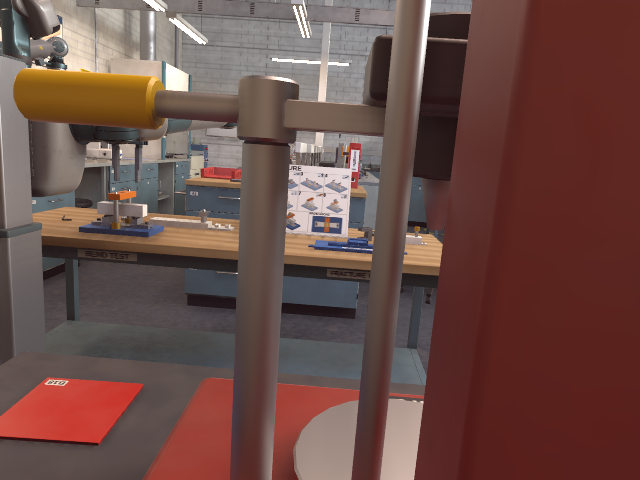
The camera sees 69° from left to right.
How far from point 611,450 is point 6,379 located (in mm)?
555

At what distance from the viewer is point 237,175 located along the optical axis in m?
3.393

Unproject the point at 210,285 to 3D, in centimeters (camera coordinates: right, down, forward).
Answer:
(-75.3, 31.3, 321.8)

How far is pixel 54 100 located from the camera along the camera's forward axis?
0.165 m

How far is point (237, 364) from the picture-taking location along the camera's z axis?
7.27 inches

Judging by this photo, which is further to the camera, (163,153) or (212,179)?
(163,153)

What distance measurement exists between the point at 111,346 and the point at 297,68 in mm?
7008

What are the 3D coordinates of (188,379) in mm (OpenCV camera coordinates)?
(-142, 151, 507)

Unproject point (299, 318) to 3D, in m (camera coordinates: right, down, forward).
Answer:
(-0.142, 0.544, 3.241)

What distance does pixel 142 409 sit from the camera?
1.459 ft

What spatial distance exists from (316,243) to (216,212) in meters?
1.653

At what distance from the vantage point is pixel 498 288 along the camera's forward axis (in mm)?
82

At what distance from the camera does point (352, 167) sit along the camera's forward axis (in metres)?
3.322

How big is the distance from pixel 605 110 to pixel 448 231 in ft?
0.146

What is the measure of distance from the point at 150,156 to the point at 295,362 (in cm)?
459.1

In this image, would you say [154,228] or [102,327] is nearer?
[154,228]

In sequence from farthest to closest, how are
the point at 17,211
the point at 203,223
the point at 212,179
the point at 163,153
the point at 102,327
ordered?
the point at 163,153, the point at 212,179, the point at 102,327, the point at 203,223, the point at 17,211

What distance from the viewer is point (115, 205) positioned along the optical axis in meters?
1.578

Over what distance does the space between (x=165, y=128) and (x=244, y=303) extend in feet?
3.967

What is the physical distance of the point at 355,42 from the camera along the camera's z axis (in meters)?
7.928

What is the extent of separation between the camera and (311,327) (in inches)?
121.75

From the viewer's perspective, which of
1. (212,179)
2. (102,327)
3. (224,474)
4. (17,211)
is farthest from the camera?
(212,179)

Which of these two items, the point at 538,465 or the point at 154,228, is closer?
the point at 538,465
